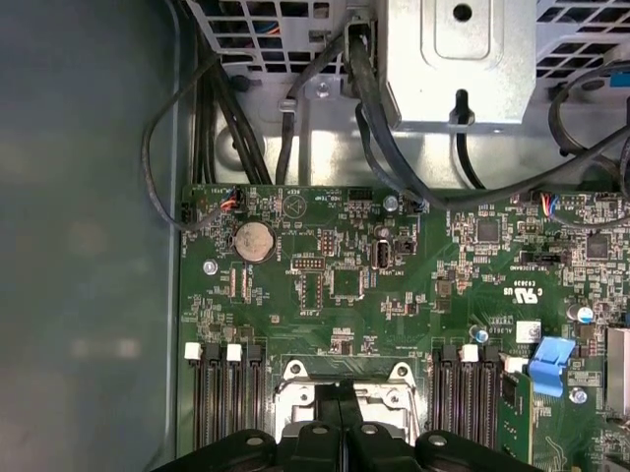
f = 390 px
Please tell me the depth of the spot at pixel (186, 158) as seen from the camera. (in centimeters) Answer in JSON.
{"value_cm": 21.6}

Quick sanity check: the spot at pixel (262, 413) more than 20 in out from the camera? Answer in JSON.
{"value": false}

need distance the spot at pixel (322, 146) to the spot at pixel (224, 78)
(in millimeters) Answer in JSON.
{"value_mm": 64}

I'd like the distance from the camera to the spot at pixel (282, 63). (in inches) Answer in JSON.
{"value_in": 7.9}

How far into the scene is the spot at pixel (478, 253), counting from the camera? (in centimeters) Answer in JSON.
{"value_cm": 20.5}

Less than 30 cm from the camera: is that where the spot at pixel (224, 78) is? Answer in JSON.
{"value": true}

